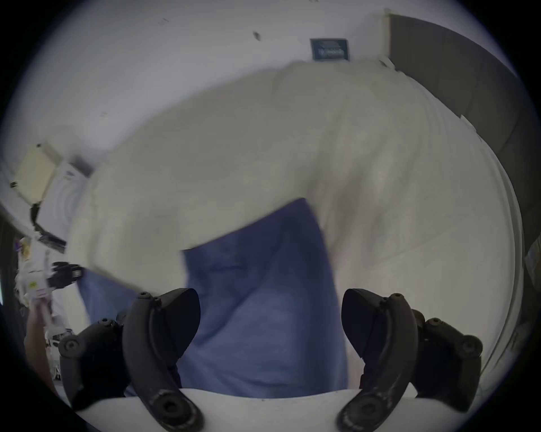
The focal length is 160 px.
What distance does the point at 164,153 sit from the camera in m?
0.32

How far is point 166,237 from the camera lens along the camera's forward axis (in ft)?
0.70

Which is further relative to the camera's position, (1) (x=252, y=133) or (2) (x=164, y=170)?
(2) (x=164, y=170)

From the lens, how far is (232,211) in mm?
199

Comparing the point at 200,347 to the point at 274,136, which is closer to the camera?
the point at 200,347

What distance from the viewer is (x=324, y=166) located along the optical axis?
7.47 inches

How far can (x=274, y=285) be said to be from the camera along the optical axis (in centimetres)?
15.2

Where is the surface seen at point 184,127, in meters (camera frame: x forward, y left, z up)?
(0.358, 0.238, 0.246)

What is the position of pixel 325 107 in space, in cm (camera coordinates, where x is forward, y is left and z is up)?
(24.4, -10.4, 20.6)

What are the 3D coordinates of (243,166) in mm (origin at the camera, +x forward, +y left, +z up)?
(227, 39, 74)

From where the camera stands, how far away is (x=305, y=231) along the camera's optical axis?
16.2 cm

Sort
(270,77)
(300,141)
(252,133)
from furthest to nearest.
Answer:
(270,77), (252,133), (300,141)

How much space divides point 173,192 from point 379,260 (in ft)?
1.03

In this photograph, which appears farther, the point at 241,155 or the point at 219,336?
the point at 241,155

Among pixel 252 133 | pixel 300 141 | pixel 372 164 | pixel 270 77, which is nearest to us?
pixel 372 164

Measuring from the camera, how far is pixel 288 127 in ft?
0.79

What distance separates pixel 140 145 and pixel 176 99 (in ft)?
1.25

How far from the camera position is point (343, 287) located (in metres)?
0.14

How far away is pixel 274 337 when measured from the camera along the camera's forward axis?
0.438 ft

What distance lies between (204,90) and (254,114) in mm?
454

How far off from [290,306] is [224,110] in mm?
428

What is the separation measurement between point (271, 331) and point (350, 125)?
300mm

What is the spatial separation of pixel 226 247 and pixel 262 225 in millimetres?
51
